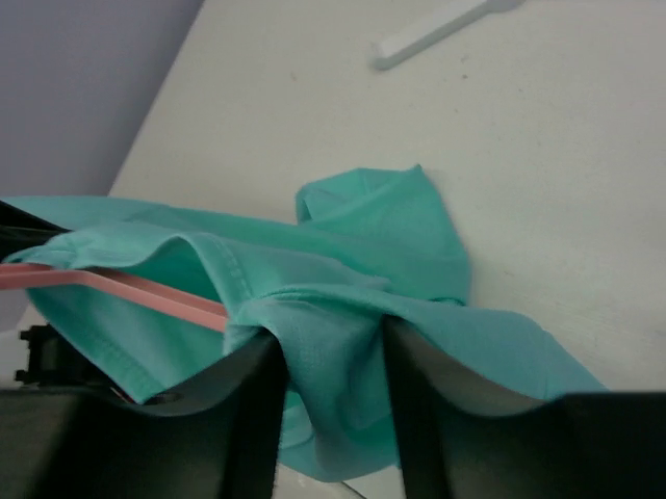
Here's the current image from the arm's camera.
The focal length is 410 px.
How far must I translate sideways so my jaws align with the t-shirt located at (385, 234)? right: 5.2 cm
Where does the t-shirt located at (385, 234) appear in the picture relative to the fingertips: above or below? above
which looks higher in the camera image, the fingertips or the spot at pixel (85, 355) the fingertips
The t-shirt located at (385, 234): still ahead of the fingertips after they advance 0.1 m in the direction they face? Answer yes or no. yes
